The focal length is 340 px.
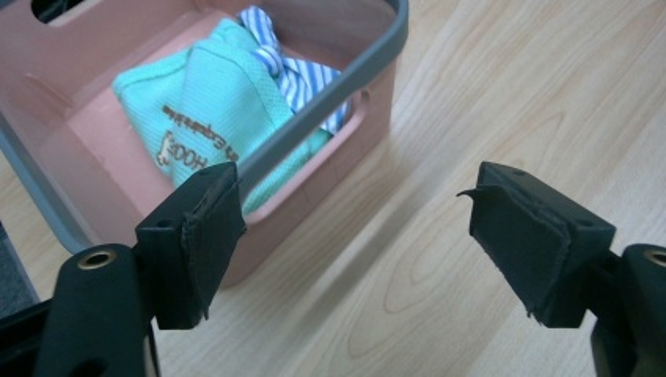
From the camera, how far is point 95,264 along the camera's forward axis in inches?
2.71

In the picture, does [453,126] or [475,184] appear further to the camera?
[453,126]

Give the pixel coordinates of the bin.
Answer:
[346,124]

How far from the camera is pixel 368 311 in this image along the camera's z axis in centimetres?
18.7

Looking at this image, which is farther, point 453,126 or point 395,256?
point 453,126

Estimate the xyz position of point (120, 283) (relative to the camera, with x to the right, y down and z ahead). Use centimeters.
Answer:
(-3.9, 1.7, 6.2)

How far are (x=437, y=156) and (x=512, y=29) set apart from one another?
0.444 feet

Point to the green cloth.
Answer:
[212, 101]

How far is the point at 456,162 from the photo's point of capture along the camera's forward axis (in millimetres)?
222

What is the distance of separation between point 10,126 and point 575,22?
381 mm

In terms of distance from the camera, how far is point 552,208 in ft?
0.248

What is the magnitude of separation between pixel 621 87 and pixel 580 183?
0.277ft

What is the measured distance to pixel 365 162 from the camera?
0.231 meters

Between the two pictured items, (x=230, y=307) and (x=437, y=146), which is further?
(x=437, y=146)

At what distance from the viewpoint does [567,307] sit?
75mm

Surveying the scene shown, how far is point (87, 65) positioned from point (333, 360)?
1.044 ft

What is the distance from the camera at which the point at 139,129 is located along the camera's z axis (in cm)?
24.3

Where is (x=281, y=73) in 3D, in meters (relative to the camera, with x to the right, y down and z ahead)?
(-0.037, -0.083, 0.243)

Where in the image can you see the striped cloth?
(294, 71)

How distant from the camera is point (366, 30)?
214 millimetres
